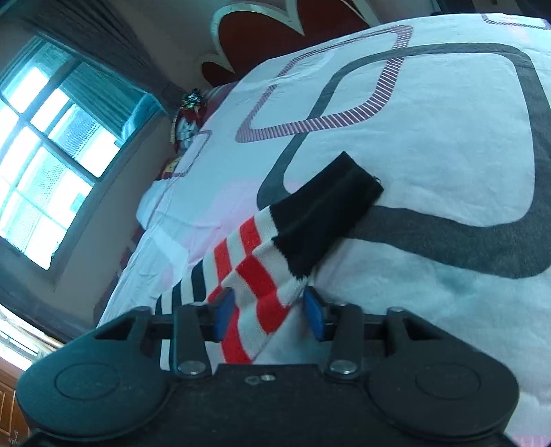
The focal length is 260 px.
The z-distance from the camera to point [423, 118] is 148 millimetres.
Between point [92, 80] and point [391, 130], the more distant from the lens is point [92, 80].
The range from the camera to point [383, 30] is 270 millimetres.
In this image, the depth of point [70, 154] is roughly 1400 millimetres.
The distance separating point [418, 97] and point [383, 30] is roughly 234 millimetres.
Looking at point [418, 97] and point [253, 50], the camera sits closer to point [418, 97].
